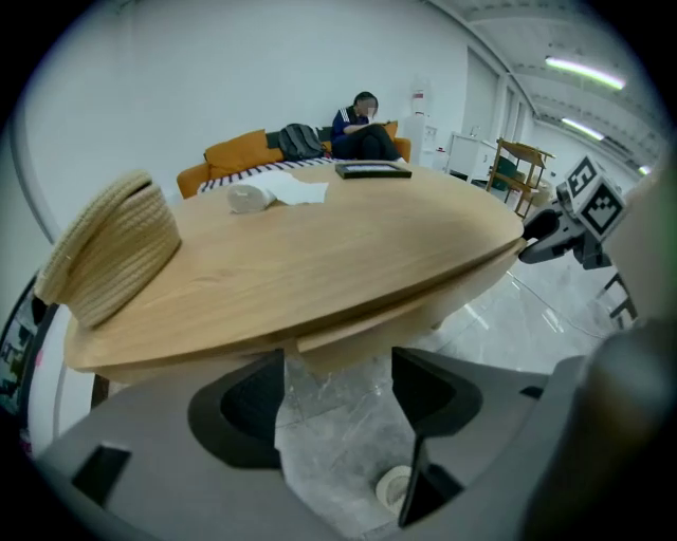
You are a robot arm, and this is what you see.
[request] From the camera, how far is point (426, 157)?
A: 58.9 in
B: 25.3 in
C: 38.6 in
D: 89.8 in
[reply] A: 58.9 in
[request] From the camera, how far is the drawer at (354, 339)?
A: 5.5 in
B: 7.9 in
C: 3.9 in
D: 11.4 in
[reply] C: 3.9 in
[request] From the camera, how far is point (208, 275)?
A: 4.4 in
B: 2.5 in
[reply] A: 4.4 in
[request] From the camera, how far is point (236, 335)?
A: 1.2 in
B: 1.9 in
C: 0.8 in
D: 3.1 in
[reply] D: 3.1 in
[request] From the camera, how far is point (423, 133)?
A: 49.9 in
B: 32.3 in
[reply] A: 49.9 in
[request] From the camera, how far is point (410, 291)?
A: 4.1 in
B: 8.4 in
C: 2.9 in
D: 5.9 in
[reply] A: 4.1 in
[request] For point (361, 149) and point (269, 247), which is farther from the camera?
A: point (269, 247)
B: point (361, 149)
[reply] B: point (361, 149)
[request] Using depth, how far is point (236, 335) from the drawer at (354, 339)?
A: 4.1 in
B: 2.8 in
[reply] B: 2.8 in
